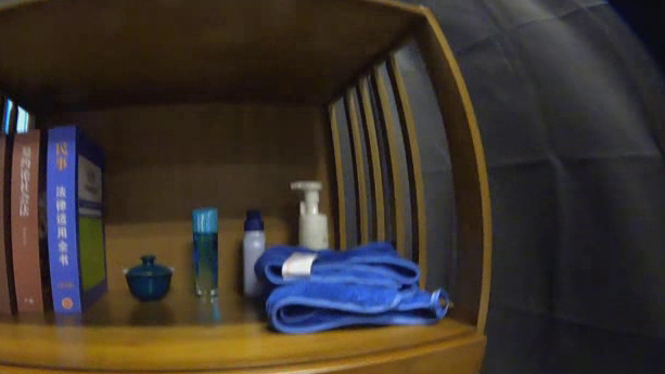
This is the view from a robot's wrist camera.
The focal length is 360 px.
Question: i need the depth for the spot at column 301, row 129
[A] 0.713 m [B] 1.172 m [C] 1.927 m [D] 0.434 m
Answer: [A]

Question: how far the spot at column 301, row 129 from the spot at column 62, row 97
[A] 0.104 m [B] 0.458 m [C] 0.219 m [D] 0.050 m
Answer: [B]

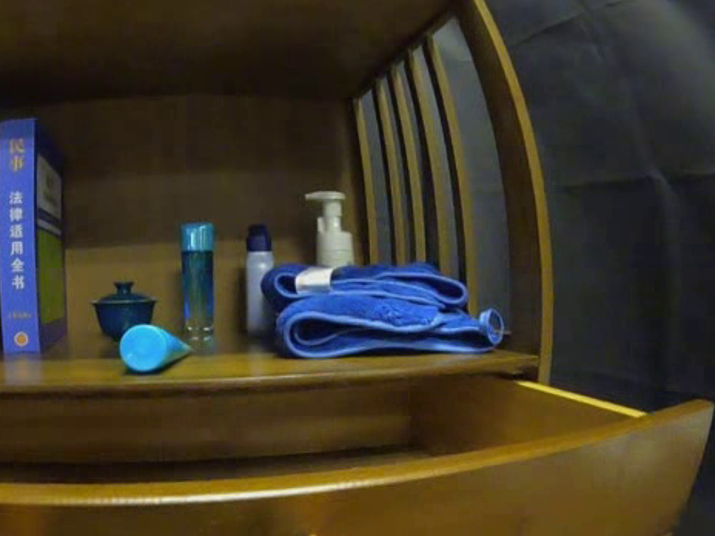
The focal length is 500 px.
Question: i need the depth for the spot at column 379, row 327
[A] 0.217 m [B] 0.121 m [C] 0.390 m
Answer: [C]

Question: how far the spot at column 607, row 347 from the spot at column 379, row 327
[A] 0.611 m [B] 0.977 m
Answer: [A]

